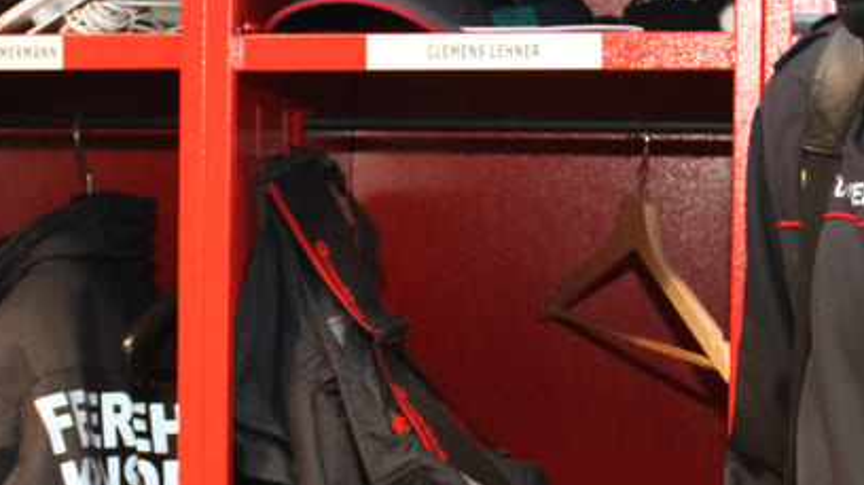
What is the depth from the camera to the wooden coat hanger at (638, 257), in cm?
216.7
